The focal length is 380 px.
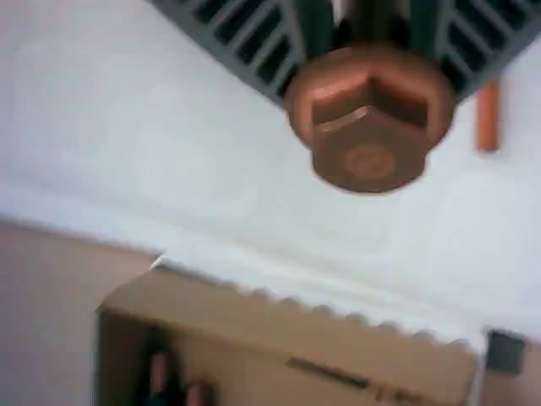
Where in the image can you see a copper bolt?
(368, 128)

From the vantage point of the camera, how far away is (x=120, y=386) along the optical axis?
0.276 meters

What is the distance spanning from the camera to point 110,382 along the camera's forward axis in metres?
0.271

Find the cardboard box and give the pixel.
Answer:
(279,338)

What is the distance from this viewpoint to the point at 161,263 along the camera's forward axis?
295 millimetres

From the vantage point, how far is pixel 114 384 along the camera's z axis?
0.273 meters

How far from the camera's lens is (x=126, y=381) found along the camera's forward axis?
28.0 centimetres

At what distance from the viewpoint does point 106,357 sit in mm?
267

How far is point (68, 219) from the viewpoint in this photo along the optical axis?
280 mm

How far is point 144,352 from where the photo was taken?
0.953ft
